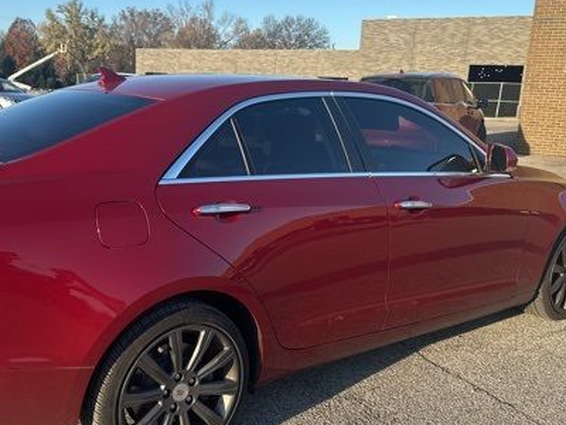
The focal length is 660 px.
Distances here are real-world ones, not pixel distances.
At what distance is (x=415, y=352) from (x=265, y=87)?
6.71 feet

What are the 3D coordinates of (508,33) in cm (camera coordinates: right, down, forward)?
(1201, -957, 3683)

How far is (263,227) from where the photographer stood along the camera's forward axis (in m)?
2.97

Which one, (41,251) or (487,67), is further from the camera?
(487,67)

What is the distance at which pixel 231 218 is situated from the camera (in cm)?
287

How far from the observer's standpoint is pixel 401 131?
3.88 metres

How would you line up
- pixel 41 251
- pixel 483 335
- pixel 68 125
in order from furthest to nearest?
pixel 483 335 → pixel 68 125 → pixel 41 251

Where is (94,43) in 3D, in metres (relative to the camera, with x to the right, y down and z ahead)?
(-19.27, -17.25, 66.31)

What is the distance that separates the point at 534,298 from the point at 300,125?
2524 millimetres

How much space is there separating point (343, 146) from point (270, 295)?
94cm

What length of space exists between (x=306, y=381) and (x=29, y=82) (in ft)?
182

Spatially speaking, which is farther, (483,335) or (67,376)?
(483,335)

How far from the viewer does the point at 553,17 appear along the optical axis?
15.4 metres

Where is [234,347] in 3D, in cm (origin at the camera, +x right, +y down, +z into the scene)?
(-22, 61, 295)

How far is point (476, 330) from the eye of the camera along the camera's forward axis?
4749 millimetres

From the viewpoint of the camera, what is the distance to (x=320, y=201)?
322 cm

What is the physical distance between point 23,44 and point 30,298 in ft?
252

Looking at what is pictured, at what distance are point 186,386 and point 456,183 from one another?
6.76ft

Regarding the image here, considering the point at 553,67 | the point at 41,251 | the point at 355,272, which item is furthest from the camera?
the point at 553,67

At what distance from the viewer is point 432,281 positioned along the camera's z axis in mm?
3834

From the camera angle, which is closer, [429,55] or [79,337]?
[79,337]

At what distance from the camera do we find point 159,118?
113 inches

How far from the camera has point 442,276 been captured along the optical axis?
389cm
